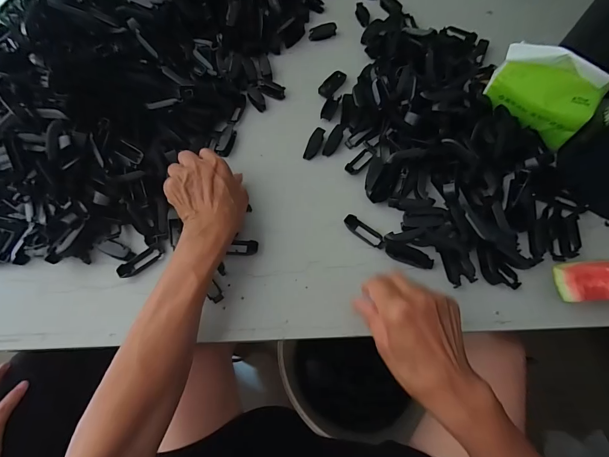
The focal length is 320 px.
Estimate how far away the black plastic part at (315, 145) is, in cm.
44.7
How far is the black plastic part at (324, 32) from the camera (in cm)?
55.0
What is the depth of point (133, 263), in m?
0.381
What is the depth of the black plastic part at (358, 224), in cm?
39.1
